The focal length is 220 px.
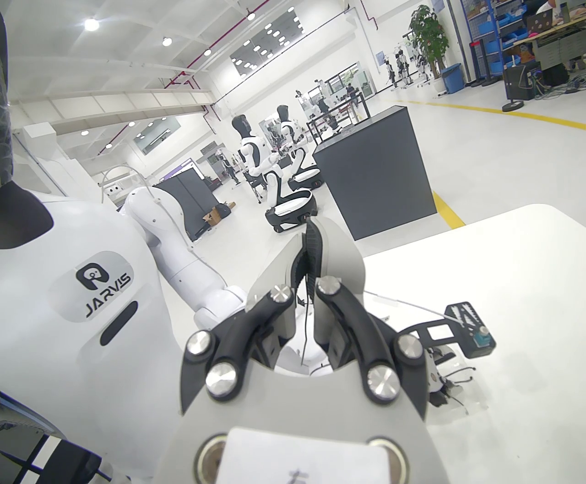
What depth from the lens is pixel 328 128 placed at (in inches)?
200.25

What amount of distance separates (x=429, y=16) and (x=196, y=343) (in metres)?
6.654

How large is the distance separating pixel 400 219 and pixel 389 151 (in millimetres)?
622

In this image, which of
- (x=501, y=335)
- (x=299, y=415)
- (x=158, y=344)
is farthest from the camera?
(x=501, y=335)

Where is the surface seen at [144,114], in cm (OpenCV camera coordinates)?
(-353.0, -256.7, 461.8)

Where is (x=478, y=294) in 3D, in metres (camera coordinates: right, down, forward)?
(0.402, 0.147, 0.497)

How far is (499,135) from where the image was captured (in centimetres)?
236.6

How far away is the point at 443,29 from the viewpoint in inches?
169.31

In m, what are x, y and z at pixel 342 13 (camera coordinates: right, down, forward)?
(0.943, -5.312, 5.146)

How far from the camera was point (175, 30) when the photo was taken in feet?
12.680

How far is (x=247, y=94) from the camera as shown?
5.998 metres

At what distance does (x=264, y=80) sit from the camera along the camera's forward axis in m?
5.873

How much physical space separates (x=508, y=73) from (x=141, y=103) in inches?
257.88

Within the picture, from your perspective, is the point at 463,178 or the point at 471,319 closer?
the point at 471,319

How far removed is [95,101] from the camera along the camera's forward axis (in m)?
3.758

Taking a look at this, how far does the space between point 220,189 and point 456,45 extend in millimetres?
6149

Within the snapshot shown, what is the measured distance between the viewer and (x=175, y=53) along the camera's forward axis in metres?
4.463

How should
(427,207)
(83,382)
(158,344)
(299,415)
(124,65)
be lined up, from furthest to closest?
1. (124,65)
2. (427,207)
3. (158,344)
4. (83,382)
5. (299,415)

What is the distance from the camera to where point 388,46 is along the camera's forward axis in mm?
5231

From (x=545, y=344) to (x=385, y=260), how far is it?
1.331 ft

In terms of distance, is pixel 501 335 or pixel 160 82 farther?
pixel 160 82

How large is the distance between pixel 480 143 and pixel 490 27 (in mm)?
2838

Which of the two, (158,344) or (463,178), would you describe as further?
(463,178)
